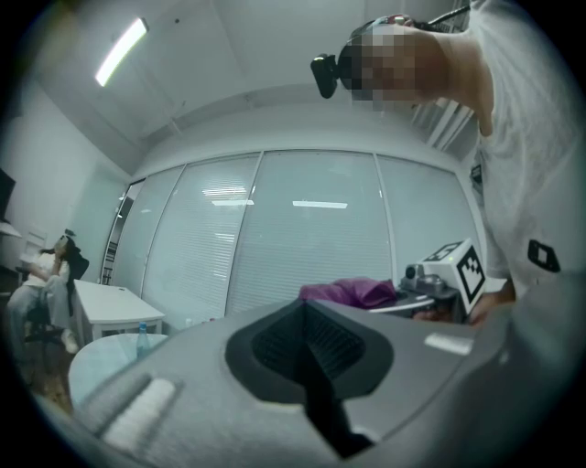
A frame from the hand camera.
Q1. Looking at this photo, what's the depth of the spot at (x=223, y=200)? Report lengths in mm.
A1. 1138 mm

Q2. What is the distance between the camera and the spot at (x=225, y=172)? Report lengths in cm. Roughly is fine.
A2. 127 cm

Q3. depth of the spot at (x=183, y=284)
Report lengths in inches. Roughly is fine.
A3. 36 in

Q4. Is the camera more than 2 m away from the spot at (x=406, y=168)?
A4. No

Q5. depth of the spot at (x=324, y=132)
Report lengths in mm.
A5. 1303 mm

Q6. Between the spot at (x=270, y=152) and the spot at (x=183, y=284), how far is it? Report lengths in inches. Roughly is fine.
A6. 58 in

